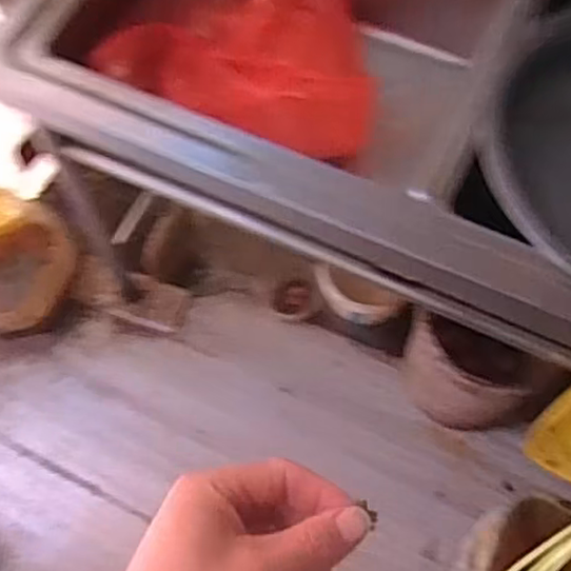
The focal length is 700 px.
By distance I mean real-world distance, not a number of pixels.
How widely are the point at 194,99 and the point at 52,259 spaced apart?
678 millimetres

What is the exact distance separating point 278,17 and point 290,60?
2.80 inches

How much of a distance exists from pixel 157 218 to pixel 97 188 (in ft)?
0.55

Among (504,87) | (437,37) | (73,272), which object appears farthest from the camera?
(73,272)

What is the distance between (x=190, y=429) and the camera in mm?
1452

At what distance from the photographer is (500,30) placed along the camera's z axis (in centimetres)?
90.9

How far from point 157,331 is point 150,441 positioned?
0.843 ft

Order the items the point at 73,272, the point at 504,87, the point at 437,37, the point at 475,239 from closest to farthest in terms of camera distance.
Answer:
the point at 475,239, the point at 504,87, the point at 437,37, the point at 73,272

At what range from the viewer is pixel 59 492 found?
1.41 meters

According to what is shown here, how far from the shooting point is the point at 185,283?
163.1 centimetres

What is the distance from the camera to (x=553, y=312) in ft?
2.57

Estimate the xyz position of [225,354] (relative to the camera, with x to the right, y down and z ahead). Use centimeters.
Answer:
(-13.3, 15.4, 154.6)

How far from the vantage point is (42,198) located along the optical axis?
166.1 cm

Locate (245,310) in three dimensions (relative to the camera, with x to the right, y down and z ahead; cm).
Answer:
(-8.9, 5.6, 156.2)

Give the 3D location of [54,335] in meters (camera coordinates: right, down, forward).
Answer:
(-0.527, 0.114, 1.582)

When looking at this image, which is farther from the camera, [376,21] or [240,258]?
[240,258]

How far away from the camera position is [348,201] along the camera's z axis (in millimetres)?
820

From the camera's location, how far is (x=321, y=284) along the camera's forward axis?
4.922 feet

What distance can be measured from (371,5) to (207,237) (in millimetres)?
692

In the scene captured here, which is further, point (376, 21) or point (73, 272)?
point (73, 272)

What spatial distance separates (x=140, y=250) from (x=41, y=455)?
0.51 meters

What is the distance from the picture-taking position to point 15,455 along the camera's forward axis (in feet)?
4.68
